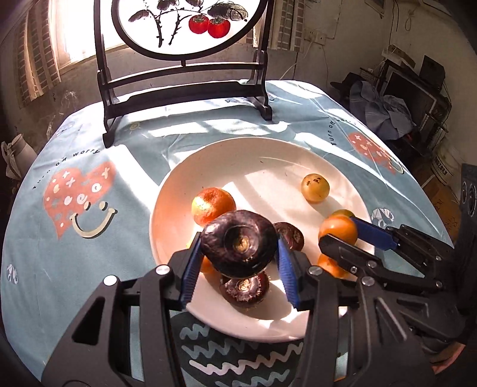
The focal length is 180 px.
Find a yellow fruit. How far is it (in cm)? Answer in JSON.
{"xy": [315, 187], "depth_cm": 21.2}
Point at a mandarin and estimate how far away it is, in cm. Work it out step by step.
Position in the image: (212, 205)
Edges: (191, 214), (229, 193)
Span in the image = sqrt((229 - 191)^2 + (214 - 193)^2) = 43 px
True span: about 4.3 cm
Depth = focal length * true span / span in the image = 180 * 4.3 / 43 = 18.0 cm
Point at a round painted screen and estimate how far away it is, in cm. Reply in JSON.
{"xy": [184, 37], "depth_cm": 25.1}
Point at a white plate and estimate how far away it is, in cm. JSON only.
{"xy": [253, 167], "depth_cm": 26.2}
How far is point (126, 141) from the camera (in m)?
0.281
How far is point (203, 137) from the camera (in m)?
0.305
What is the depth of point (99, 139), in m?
0.294
